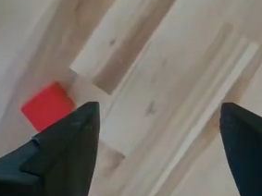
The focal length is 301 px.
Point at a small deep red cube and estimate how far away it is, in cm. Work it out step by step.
Position in the image: (47, 105)
Opposite edges: (29, 119), (68, 92)
Size in the image = √((68 - 29)² + (119 - 92)²) = 47 px
Physical size ≈ 4.0 cm
Distance from the camera = focal length · physical size / size in the image = 301 · 4.0 / 47 = 25.6 cm
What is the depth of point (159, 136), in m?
0.27
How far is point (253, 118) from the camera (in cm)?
9.1
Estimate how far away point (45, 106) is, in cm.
23.4
